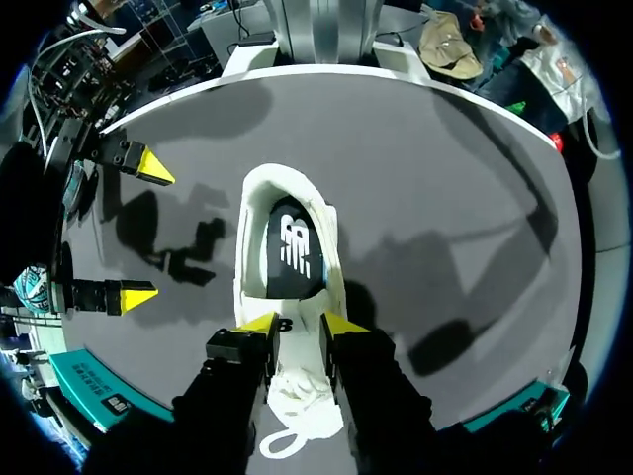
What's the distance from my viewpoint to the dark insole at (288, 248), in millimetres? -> Roughly 199 mm.
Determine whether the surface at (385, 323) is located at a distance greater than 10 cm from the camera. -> Yes.
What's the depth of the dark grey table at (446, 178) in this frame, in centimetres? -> About 24.3 cm from the camera.
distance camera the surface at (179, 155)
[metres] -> Roughly 0.281 m.
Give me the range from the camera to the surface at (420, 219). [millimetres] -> 237 mm from the camera.
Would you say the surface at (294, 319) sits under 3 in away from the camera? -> No.
